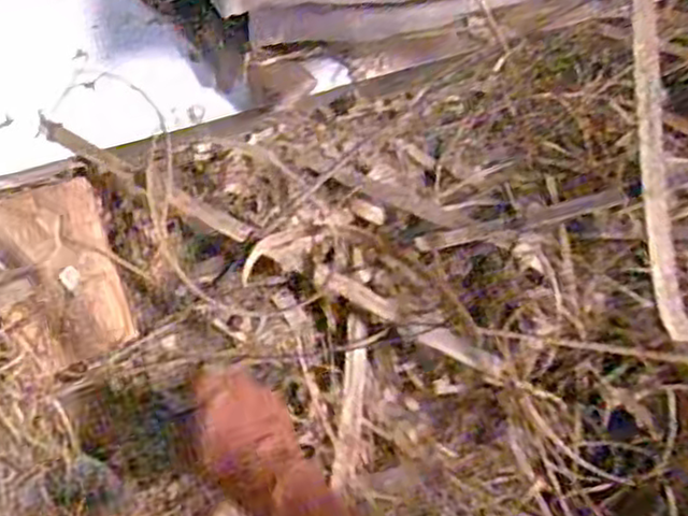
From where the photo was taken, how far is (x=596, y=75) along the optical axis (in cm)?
71.6

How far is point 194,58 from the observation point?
68.8cm

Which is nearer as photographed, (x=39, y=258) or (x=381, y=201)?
(x=39, y=258)

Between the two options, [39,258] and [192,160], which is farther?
[192,160]

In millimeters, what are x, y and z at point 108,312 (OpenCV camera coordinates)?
(-211, 50, 680)

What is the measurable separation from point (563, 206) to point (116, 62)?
1.381 ft

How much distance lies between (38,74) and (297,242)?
29.1 centimetres

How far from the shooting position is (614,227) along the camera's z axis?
27.47 inches

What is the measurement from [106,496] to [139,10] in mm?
447

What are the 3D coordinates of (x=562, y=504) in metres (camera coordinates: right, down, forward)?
(0.168, 0.192, 0.682)

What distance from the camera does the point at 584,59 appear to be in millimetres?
714

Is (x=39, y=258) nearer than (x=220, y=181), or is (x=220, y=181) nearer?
(x=39, y=258)

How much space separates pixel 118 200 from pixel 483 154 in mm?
351

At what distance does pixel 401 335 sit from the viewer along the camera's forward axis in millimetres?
726

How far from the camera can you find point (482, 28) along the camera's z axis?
0.725m

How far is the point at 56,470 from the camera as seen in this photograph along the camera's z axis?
2.265ft

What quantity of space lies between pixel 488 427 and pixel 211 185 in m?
0.323

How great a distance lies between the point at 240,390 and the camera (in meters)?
0.718

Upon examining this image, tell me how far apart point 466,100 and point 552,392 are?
27.2cm

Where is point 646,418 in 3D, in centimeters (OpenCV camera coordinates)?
(22.9, 12.1, 67.0)

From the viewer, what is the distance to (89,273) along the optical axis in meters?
0.672
